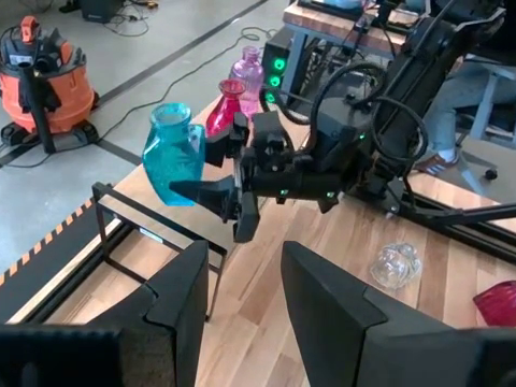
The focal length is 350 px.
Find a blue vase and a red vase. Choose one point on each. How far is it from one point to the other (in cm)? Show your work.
Blue vase: pixel (174, 154), depth ≈ 39.3 cm
Red vase: pixel (509, 302), depth ≈ 55.6 cm
Offset in the image plane ≈ 56.3 cm
Depth offset = 55.6 - 39.3 = 16.3 cm
Straight-line distance = √(offset in the image plane² + depth offset²) = √(56.3² + 16.3²) = 58.6 cm
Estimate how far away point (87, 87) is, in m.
2.02
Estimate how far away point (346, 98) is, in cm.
40.6
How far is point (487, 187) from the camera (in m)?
2.18
